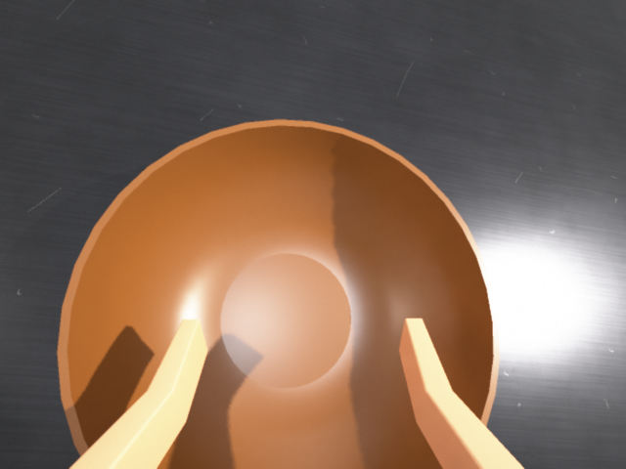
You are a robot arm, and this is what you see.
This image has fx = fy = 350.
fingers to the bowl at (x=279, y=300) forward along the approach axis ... 4.8 centimeters
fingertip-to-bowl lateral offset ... left: 1.5 centimeters
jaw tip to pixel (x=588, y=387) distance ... 20.4 centimeters
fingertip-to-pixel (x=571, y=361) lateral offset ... right: 16.8 centimeters
